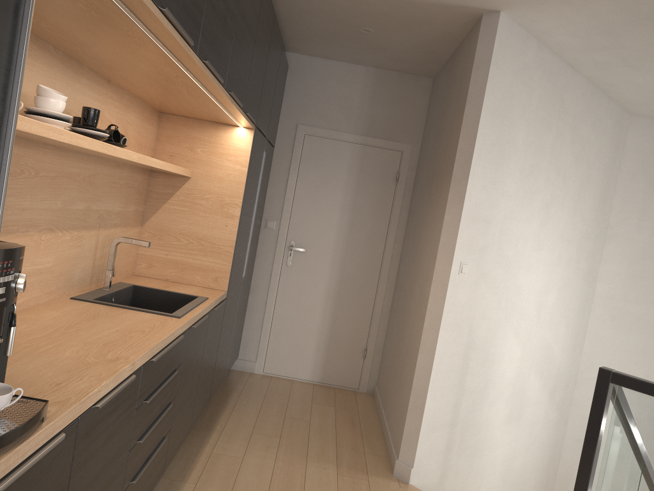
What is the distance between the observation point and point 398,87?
185 inches

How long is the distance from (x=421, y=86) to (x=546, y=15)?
1.69m

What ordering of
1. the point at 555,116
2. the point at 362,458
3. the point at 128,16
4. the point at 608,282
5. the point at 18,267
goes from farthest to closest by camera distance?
the point at 608,282, the point at 555,116, the point at 362,458, the point at 128,16, the point at 18,267

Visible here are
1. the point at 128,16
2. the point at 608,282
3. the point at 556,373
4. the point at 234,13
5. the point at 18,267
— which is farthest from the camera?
the point at 608,282

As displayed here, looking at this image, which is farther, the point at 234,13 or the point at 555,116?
the point at 555,116

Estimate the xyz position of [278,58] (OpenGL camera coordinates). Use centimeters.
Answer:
(-34, 131, -398)

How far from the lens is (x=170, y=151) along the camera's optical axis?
3.52m

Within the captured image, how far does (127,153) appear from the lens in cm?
239

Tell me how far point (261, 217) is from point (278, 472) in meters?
2.18

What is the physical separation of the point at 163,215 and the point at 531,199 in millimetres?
2365

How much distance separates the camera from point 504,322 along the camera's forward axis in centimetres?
373

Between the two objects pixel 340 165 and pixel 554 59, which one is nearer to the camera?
pixel 554 59

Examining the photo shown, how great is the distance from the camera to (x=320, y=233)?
477 cm

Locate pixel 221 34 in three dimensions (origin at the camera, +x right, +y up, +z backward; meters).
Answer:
(-0.42, 0.84, -2.25)

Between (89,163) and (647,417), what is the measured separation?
8.69 feet

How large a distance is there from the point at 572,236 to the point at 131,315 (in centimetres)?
327

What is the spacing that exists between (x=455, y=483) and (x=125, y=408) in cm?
251

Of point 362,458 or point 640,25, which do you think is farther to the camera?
point 362,458

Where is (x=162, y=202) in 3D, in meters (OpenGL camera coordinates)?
(-1.03, 0.26, -3.53)

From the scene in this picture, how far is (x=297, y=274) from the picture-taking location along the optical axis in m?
4.79

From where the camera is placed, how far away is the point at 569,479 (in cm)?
487

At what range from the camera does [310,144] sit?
15.5 feet

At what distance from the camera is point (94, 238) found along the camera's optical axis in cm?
284
